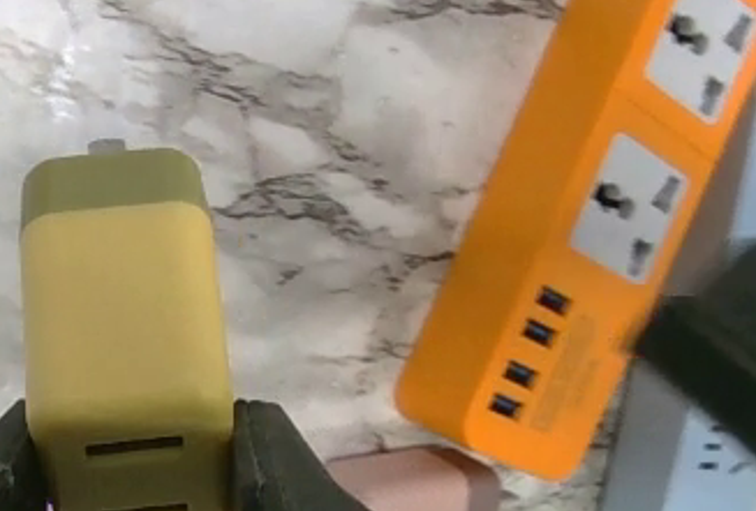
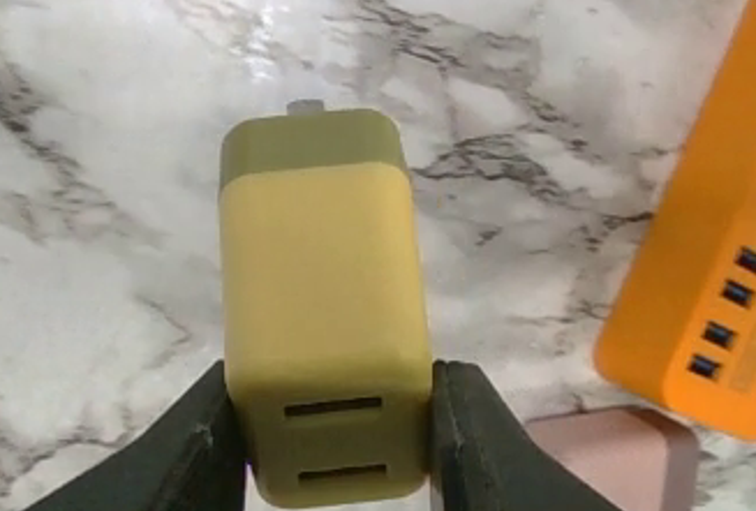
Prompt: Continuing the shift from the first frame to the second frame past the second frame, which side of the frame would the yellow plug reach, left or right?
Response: Right.

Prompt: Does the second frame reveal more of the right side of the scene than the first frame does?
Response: No.

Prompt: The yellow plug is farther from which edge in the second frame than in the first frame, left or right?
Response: Left.

